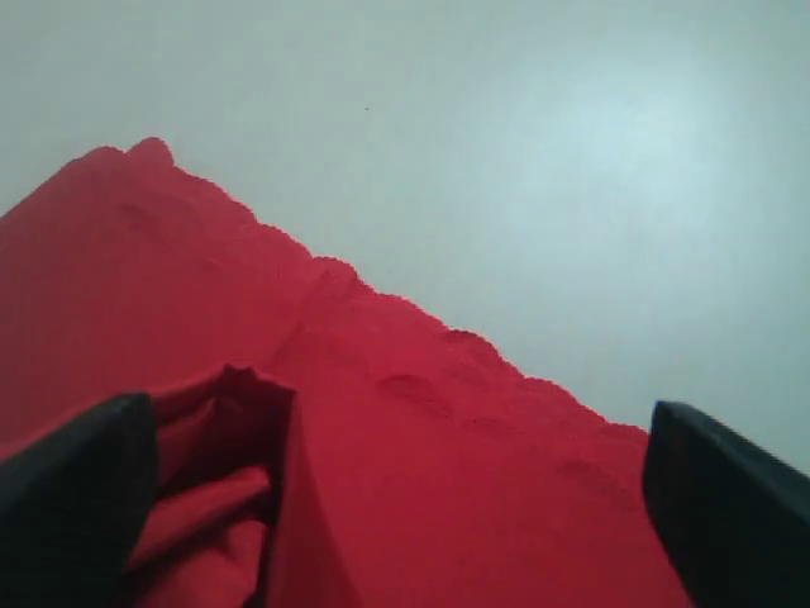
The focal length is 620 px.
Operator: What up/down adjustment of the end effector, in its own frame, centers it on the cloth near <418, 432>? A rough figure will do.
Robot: 7 centimetres down
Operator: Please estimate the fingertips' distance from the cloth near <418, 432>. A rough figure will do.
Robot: 12 centimetres
